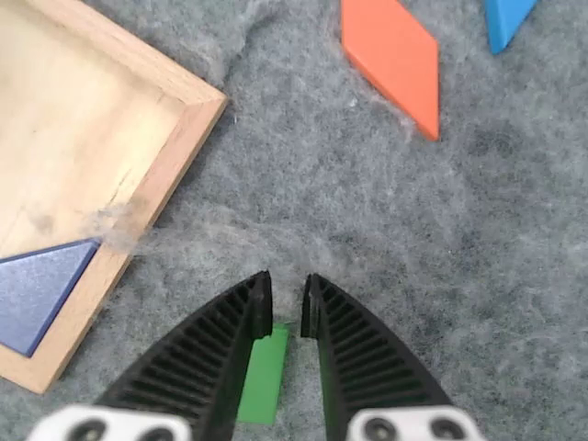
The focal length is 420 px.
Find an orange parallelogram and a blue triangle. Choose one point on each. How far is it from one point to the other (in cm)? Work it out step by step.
Orange parallelogram: at (390, 60), depth ≈ 15.3 cm
Blue triangle: at (505, 18), depth ≈ 15.8 cm
Gap in the image plane ≈ 4.8 cm
Depth gap = 15.8 - 15.3 = 0.5 cm
Straight-line distance = √(gap in the image plane² + depth gap²) = √(4.8² + 0.5²) = 4.8 cm
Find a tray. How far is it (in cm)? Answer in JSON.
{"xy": [139, 120], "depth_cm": 14.8}
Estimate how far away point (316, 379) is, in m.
0.16
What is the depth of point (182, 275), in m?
0.16
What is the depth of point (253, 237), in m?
0.16
